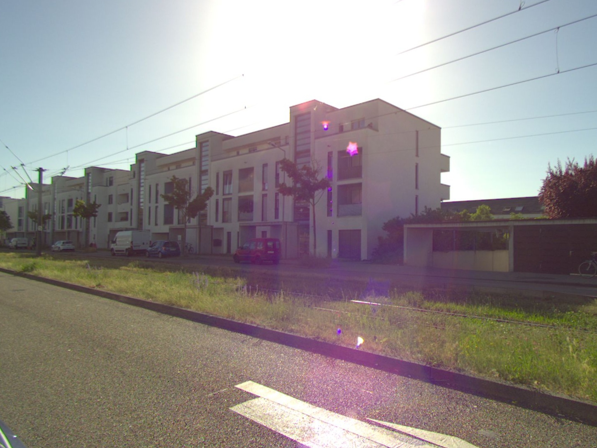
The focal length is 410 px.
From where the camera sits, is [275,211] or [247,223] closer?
[247,223]

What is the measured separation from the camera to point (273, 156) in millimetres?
38623

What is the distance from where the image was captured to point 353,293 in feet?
36.6

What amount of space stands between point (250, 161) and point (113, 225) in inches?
1441

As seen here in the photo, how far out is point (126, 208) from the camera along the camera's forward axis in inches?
2569

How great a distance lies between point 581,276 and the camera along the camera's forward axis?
16.7 m

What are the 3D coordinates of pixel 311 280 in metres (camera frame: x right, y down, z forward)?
(0.50, 2.01, 15.11)

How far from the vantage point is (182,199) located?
3541cm

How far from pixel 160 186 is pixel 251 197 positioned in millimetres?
16989

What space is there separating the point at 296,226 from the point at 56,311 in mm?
25470

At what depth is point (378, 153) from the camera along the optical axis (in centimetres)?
3195

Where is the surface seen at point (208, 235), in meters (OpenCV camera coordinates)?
(-8.92, 1.15, 42.21)

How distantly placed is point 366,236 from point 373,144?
6.96m

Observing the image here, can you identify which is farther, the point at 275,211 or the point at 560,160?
the point at 275,211

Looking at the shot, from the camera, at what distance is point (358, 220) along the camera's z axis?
1230 inches

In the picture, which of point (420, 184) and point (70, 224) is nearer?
point (420, 184)

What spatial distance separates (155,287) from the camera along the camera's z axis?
1012cm

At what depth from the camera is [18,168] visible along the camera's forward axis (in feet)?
115

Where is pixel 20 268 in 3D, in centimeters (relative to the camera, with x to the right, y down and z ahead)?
(-1138, 179, 1789)

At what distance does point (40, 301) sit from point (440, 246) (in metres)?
23.9

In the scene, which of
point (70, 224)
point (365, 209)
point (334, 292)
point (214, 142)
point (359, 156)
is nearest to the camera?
point (334, 292)

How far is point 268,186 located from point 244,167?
4.33 meters

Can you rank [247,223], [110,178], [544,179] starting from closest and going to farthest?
1. [544,179]
2. [247,223]
3. [110,178]
